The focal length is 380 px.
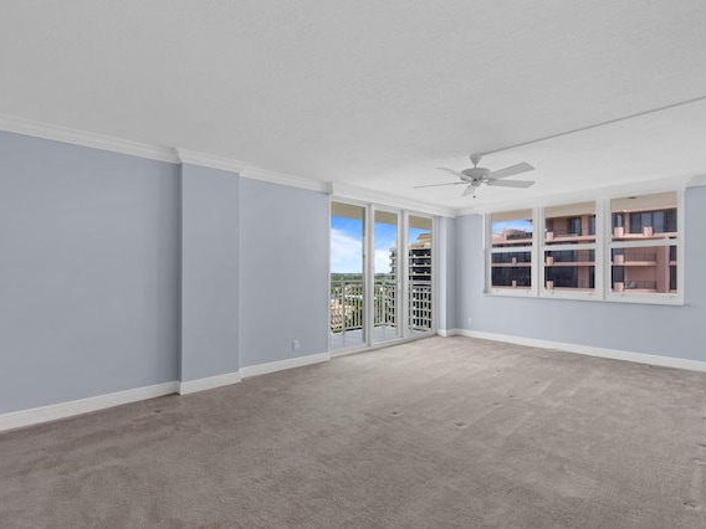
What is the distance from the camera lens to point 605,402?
358 centimetres

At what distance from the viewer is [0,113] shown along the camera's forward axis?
309 cm

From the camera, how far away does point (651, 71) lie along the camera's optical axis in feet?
7.38

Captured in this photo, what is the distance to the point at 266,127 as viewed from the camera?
10.8ft

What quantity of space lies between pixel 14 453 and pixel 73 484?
2.64 ft

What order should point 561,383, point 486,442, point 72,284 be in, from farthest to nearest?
point 561,383 → point 72,284 → point 486,442

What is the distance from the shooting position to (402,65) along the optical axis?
225 cm

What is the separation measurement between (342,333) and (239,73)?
464cm

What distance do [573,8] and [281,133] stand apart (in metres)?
2.38

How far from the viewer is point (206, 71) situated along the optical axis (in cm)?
237

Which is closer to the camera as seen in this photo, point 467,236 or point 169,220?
point 169,220

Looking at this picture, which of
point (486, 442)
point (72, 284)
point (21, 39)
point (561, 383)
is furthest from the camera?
point (561, 383)

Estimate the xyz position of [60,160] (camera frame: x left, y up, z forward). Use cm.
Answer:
(258, 92, 344)

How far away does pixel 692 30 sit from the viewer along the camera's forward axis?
1866mm

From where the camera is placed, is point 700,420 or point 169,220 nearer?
point 700,420

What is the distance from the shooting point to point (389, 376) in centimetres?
454

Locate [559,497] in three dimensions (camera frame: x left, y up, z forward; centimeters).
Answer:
(-117, -132, 212)

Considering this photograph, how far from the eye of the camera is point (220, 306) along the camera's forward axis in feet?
14.0

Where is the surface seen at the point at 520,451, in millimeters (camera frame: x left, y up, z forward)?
(-1188, -1327, 2658)

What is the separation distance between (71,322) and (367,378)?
2988mm

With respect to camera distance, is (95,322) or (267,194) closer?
(95,322)

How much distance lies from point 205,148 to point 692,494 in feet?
15.1

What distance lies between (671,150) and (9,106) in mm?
5873
